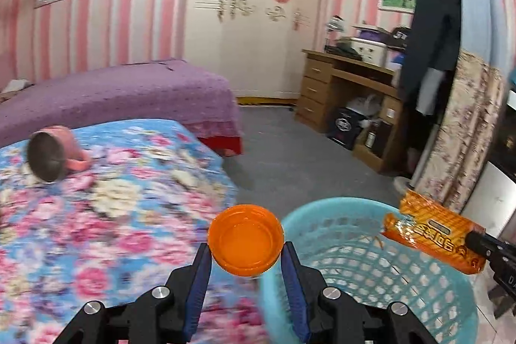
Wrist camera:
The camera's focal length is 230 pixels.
Operator: For a person facing the camera, which one is on their right, the pink cup located at [51, 156] or the orange bottle cap located at [245, 241]?
Robot: the pink cup
Operator: To keep a tool well away from the pink cup located at [51, 156], on which side of the orange bottle cap located at [245, 241] should it wait, right or left in the image?
Robot: right
Operator: A robot ignoring depth compares the image sizes of the orange bottle cap located at [245, 241] and the pink cup located at [51, 156]. Would it underestimate or overestimate the true size of the orange bottle cap located at [245, 241] relative to the pink cup located at [51, 156]?
Robot: overestimate
